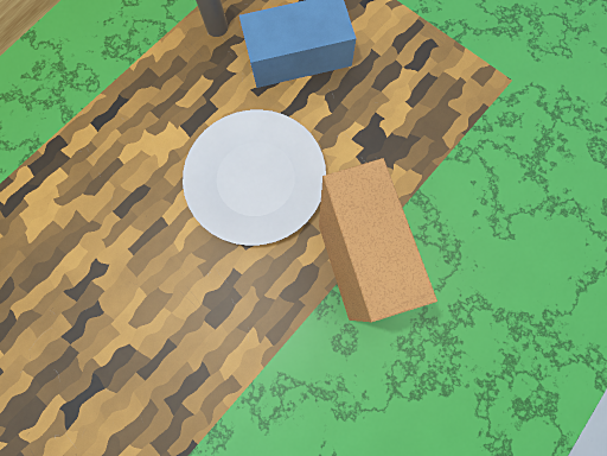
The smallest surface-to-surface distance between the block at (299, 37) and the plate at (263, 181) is 38 mm.
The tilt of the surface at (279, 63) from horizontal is 90 deg.
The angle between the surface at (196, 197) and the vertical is 75 deg.
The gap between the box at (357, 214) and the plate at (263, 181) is 10 mm.
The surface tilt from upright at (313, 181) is 75 deg.
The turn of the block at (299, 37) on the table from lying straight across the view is 14 deg.
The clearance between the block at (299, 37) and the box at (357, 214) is 181 mm.
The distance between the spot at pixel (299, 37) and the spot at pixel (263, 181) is 162 mm.
